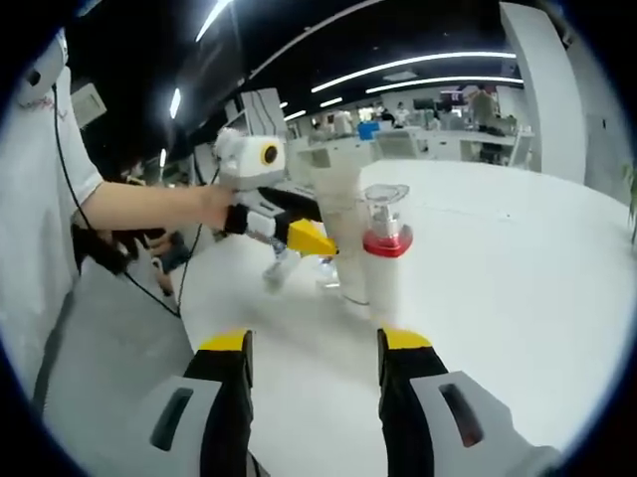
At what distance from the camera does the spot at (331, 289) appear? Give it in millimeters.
Approx. 320 millimeters.

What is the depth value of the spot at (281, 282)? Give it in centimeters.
Approx. 36.5 centimeters.

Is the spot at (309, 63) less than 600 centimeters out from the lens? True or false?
True.

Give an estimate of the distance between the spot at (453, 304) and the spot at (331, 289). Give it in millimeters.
Approx. 182 millimeters.

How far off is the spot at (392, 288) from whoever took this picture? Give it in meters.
Approx. 0.174 meters.

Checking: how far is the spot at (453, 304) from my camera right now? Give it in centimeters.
Approx. 22.2 centimeters.

